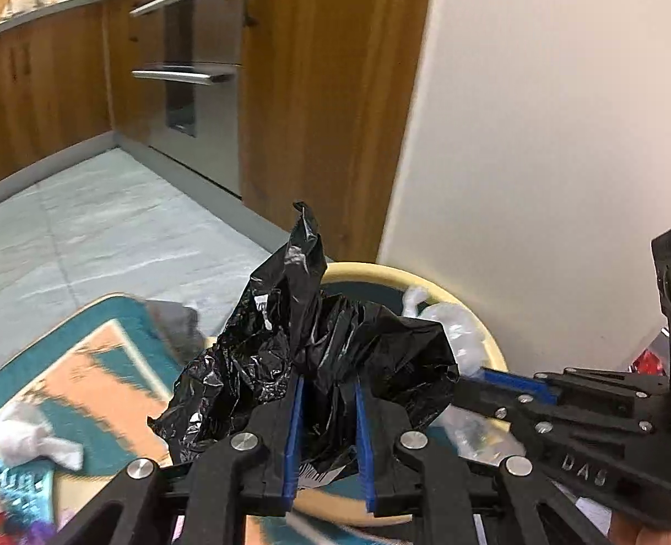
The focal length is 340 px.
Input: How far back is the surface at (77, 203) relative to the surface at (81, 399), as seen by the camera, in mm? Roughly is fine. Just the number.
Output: 681
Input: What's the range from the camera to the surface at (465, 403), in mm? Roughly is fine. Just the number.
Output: 146
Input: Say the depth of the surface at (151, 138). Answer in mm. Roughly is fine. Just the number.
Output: 980
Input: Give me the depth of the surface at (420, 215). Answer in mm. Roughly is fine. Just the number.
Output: 335
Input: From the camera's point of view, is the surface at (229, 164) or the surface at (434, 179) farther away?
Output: surface at (229, 164)
